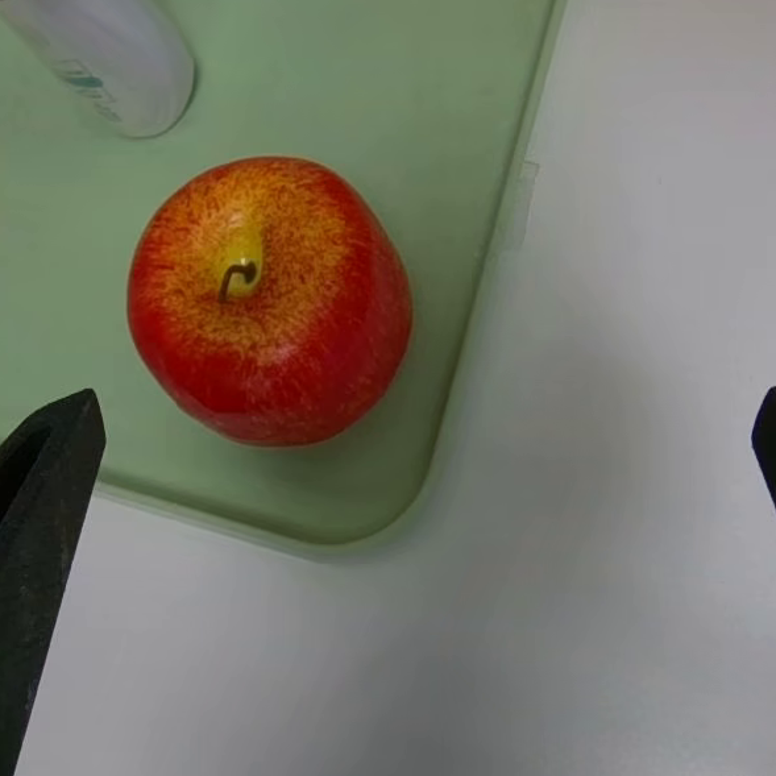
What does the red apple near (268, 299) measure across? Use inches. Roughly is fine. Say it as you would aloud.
Three inches

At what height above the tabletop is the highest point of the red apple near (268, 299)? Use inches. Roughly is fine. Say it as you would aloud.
Three inches

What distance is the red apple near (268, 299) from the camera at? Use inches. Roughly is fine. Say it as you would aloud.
Nine inches

